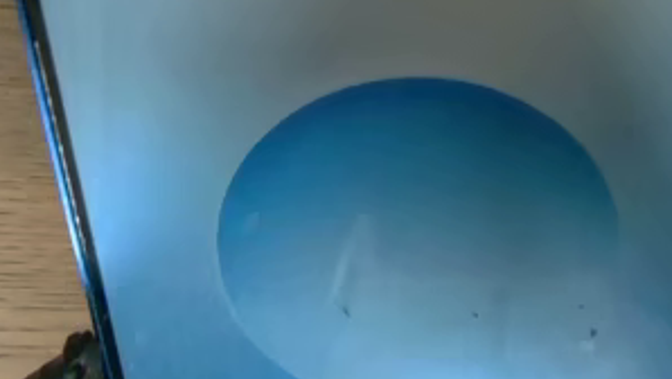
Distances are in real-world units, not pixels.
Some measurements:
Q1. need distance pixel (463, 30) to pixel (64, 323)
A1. about 6.9 in

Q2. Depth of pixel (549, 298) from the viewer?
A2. about 3.1 in

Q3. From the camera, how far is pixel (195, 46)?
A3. about 2.7 in

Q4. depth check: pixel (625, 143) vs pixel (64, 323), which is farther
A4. pixel (64, 323)

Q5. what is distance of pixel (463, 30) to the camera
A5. about 2.6 in

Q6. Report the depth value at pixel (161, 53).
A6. about 2.7 in

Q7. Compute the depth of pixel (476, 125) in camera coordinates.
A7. about 2.7 in

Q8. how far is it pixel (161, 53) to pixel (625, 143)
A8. about 1.8 in

